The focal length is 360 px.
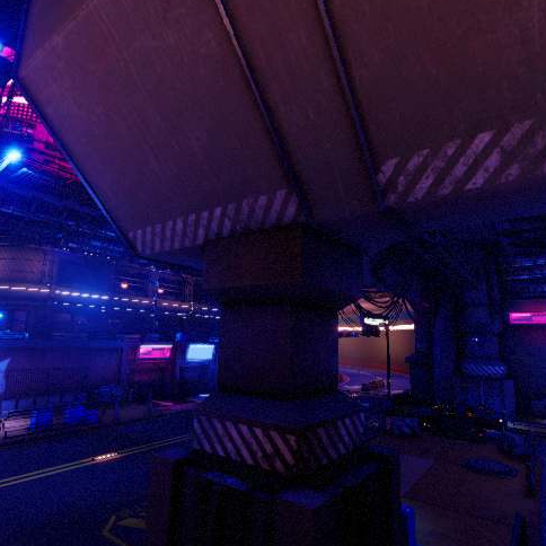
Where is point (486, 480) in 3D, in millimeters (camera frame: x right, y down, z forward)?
(8394, 8121, 13993)

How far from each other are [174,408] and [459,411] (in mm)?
19575

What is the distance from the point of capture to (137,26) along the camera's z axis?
6186 mm

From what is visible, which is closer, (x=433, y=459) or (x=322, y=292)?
(x=322, y=292)

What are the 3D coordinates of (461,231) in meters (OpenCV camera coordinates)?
(12.79, -2.78, 24.21)

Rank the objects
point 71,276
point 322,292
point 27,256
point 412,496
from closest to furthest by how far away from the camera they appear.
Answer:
point 322,292
point 412,496
point 27,256
point 71,276

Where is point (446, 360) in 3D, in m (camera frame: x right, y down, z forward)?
(13.74, 6.93, 28.35)

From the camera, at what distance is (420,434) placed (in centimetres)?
2066

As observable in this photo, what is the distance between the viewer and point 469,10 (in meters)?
4.16

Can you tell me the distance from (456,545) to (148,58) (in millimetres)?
13341

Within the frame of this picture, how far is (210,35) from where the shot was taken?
571cm

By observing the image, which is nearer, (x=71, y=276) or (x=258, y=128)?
(x=258, y=128)

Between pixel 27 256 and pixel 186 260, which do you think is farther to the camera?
pixel 27 256

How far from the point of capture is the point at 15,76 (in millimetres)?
8213

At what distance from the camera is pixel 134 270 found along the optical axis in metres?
37.6

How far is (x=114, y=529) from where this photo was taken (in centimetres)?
1016

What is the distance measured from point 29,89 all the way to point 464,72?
894 cm

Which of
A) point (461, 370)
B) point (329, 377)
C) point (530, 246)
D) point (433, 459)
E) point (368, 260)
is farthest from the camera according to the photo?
point (461, 370)

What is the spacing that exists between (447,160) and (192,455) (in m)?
7.40

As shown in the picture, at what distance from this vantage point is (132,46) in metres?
6.46

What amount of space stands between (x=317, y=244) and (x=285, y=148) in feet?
6.84

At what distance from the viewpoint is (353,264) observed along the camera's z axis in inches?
347

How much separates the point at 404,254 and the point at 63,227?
21.3 m
